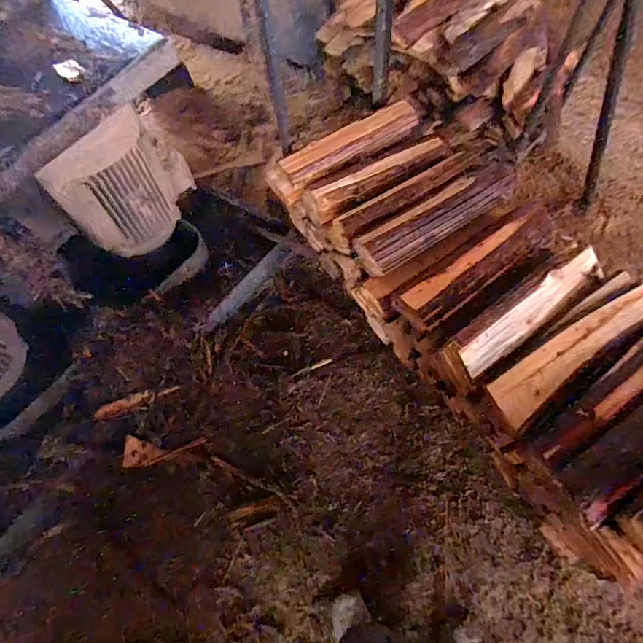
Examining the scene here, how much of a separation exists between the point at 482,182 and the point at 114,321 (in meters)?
1.283

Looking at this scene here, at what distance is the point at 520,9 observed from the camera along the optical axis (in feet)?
5.494

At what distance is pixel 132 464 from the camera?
54.14 inches

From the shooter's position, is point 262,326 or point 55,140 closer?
point 55,140

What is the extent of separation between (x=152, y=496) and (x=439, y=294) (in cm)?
111.5

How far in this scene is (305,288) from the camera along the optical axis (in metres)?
1.686

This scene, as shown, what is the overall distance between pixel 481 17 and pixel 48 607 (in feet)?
8.314

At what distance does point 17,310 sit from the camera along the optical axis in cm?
124.9

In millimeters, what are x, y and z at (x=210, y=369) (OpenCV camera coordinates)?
(-400, 174, 1481)

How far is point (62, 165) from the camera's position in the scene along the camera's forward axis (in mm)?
1138

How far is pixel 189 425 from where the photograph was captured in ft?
4.686

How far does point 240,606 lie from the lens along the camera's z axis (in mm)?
1208

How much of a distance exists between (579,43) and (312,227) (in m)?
1.310

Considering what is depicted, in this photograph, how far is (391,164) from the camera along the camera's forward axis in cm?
140.9

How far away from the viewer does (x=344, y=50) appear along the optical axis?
182.2cm

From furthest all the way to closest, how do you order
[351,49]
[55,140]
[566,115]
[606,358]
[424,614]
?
[566,115] > [351,49] > [424,614] > [606,358] > [55,140]

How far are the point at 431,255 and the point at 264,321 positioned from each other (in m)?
0.767

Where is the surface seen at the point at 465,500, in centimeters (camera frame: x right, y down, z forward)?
(45.5, 56.6, 130.3)

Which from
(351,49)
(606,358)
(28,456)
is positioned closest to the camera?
(606,358)

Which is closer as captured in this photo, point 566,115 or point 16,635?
point 16,635

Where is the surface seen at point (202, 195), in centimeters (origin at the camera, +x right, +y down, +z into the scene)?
(-54.9, -57.9, 189.7)

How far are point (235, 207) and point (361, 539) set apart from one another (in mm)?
1432

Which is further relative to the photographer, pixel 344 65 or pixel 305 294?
pixel 344 65
